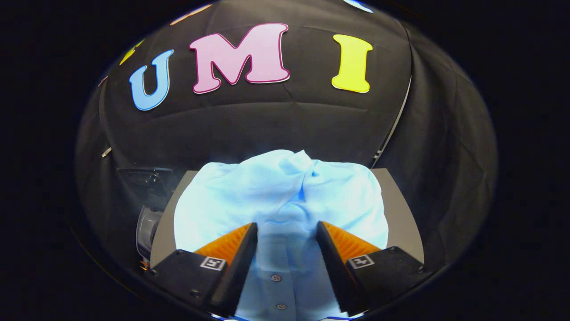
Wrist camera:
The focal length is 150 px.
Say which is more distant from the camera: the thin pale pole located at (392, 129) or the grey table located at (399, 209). The thin pale pole.
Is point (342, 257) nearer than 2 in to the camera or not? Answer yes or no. No.
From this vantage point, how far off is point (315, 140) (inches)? Roughly 23.0 in.
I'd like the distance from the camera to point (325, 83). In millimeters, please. Roughly 417 mm.
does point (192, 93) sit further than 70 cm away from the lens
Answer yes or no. No.
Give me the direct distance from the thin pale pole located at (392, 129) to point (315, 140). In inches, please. Roughly 15.7 in.
